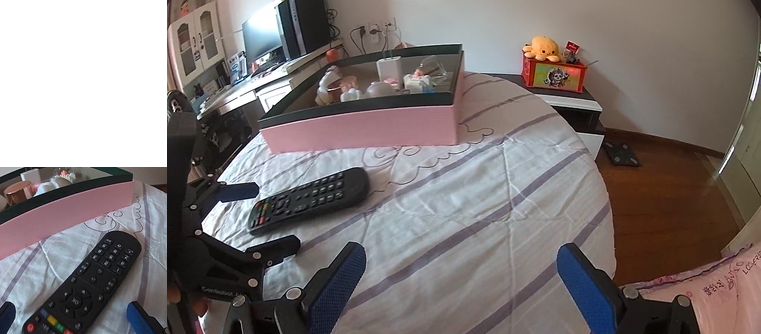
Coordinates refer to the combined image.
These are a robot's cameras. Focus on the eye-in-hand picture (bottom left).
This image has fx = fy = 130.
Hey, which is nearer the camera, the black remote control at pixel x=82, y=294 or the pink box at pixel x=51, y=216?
The black remote control

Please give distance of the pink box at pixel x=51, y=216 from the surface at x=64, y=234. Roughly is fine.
Approx. 3 cm

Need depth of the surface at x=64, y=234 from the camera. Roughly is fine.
Approx. 17 cm

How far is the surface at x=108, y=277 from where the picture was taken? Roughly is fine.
Approx. 12 cm

